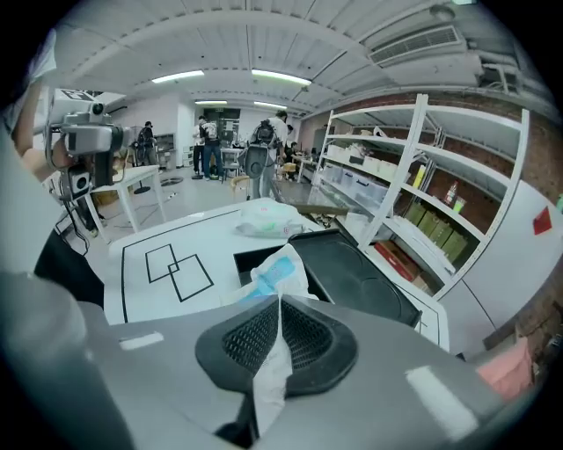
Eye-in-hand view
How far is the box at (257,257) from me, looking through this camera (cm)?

Around 24.0 cm.

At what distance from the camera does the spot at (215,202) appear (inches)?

Roughly 85.2 in from the viewpoint.

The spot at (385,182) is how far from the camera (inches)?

Roughly 57.9 in.

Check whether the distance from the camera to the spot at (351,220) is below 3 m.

yes

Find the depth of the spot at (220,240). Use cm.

Roughly 32.6 cm.

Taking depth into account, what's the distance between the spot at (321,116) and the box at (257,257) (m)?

Roughly 5.367 m in a straight line.

